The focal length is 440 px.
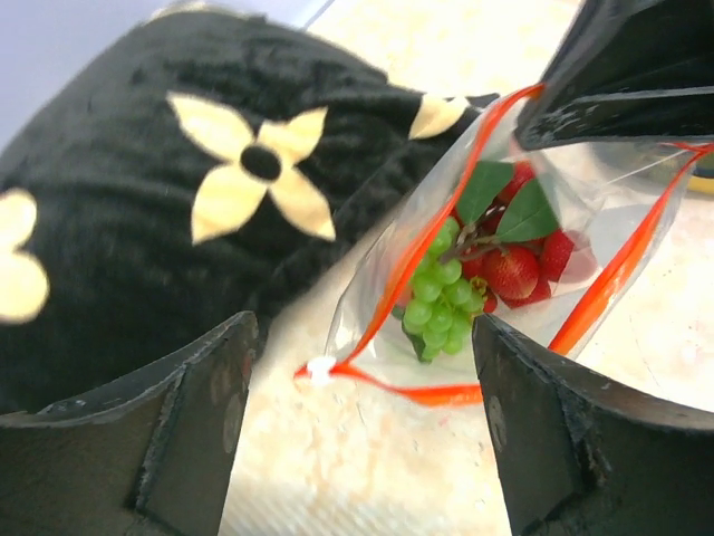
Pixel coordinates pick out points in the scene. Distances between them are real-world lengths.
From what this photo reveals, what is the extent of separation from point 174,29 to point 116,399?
42.2cm

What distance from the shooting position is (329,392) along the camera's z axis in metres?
0.407

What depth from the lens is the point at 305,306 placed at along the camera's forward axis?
17.77 inches

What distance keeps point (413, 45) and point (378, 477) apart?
1.699ft

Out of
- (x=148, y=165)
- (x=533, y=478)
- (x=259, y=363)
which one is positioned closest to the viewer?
(x=533, y=478)

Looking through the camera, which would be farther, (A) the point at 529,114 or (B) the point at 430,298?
(B) the point at 430,298

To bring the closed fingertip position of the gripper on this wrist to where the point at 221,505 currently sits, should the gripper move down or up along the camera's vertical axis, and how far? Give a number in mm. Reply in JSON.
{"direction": "down", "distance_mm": 46}

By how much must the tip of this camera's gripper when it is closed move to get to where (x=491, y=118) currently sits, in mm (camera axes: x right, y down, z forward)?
(53, -81, 32)

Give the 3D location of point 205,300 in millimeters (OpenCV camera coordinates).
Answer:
(-122, 25, 338)

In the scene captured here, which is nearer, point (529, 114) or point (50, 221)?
point (529, 114)

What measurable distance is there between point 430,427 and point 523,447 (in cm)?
28.4

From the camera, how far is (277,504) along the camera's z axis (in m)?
0.377

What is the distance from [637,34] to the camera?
0.136 metres

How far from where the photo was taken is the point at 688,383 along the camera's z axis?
1.099ft

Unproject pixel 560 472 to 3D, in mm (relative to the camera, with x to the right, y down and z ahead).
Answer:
(38, 40, 84)

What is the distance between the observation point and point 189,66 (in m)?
0.366

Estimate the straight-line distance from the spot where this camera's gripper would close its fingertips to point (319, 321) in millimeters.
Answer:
297

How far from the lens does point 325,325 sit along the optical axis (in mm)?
437

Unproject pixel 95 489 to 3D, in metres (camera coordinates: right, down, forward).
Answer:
(-0.039, 0.033, 0.064)

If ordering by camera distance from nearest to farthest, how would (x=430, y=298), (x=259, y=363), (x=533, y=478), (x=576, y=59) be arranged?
1. (x=533, y=478)
2. (x=576, y=59)
3. (x=430, y=298)
4. (x=259, y=363)

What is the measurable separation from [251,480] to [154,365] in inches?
13.46

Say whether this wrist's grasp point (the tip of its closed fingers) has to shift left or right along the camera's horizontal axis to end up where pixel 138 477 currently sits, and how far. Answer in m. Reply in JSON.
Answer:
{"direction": "left", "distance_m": 0.040}

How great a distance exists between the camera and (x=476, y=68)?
0.527m

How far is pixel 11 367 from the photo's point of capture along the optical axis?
0.278 meters

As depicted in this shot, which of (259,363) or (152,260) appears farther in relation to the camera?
(259,363)

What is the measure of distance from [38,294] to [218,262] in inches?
4.64

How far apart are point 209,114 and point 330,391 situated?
0.262m
